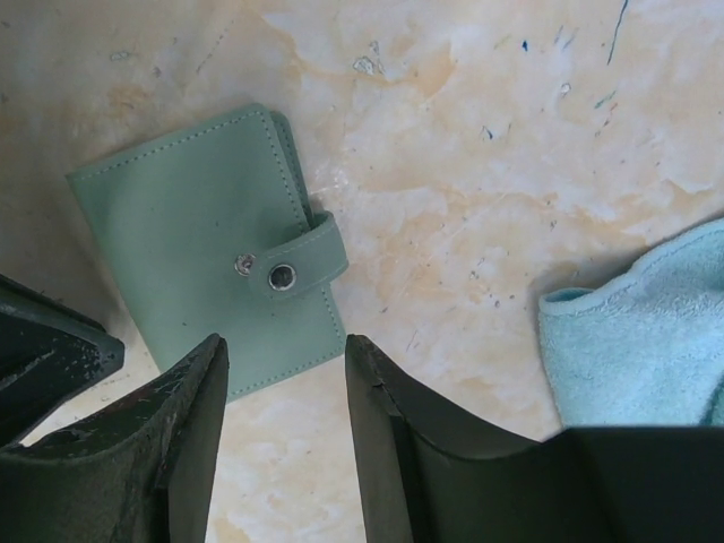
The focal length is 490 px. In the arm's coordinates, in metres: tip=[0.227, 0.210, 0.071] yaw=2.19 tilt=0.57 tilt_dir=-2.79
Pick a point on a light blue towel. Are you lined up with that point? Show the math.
Light blue towel: at (662, 342)
Spot straight below the gripper: (275, 305)
Gap right in the image ≈ 0.175 m
Gap up in the image ≈ -0.029 m
Image right, in the arm's axes = (cos(yaw), sin(yaw)) = (cos(2.19), sin(2.19)) = (-0.580, 0.814)
Image up, in the arm's axes = (-sin(yaw), cos(yaw)) = (-0.814, -0.580)
Move = gap right × image right + gap up × image up = 0.175 × (-0.580, 0.814) + (-0.029) × (-0.814, -0.580) = (-0.078, 0.159) m
Target = tip + move = (0.227, 0.210) + (-0.078, 0.159) = (0.149, 0.369) m
Distance to move = √((-0.078)² + 0.159²) = 0.177 m
Lined up (within 0.02 m)? 0.177 ≥ 0.02, so no
